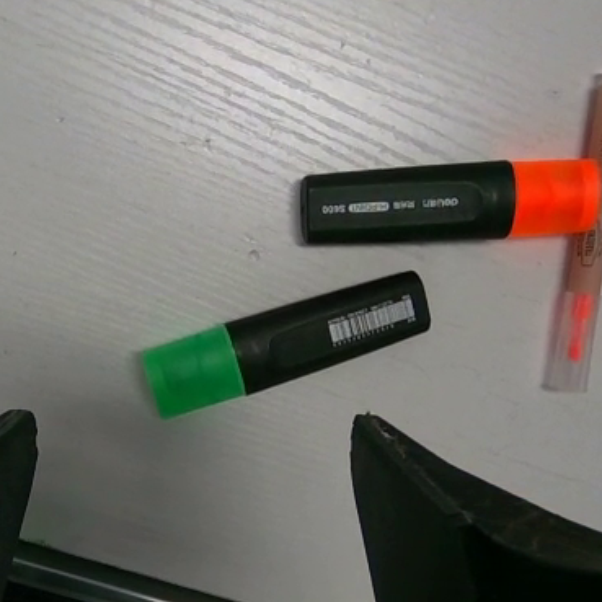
remaining stroke from fingertips to the orange-ended highlighter at (x=575, y=335): 7.9 centimetres
hand lateral shift for the green-ended highlighter at (x=252, y=354): Right by 1.9 centimetres
sideways alignment to the orange-ended highlighter at (x=575, y=335): Right by 14.3 centimetres
